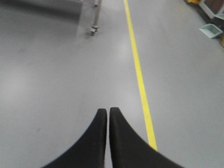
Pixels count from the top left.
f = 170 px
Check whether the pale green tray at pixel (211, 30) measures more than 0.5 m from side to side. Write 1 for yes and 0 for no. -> 0
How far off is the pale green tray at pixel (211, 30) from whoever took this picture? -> About 282.6 cm
